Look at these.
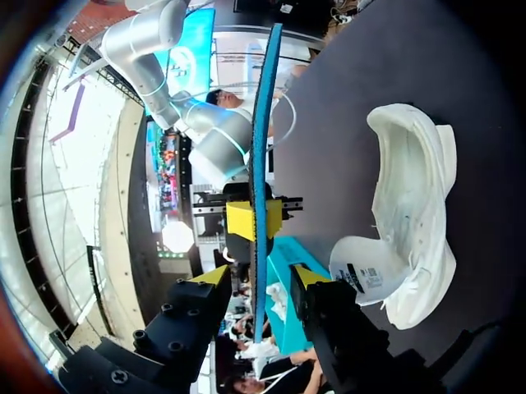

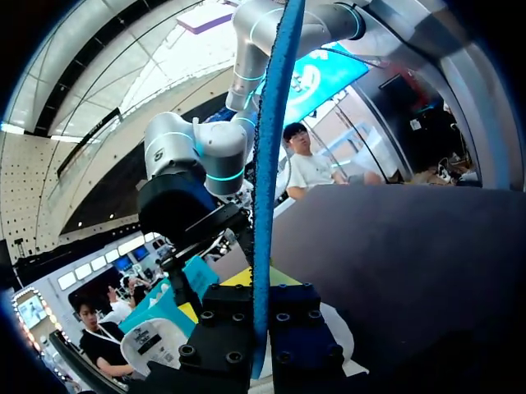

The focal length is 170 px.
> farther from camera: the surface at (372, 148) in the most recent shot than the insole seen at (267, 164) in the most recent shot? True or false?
True
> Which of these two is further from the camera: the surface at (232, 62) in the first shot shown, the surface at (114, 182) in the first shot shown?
The surface at (114, 182) in the first shot shown
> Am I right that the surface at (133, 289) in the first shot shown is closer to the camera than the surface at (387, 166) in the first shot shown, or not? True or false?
False
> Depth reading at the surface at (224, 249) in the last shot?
2.31 m
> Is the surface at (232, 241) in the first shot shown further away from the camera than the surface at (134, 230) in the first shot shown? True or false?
False
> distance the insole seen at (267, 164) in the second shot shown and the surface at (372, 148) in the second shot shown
1.92 m
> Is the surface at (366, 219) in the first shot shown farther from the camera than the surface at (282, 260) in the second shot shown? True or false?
False
